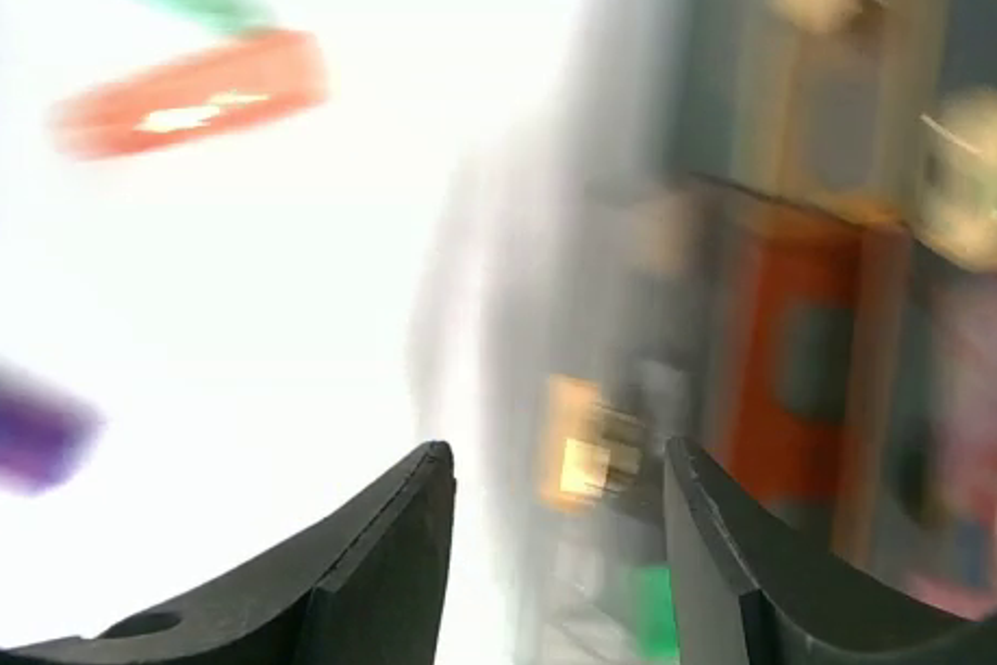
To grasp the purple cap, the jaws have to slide left.
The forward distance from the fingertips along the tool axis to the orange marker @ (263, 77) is 0.188 m.
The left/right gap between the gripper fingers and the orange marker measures 0.109 m to the left.
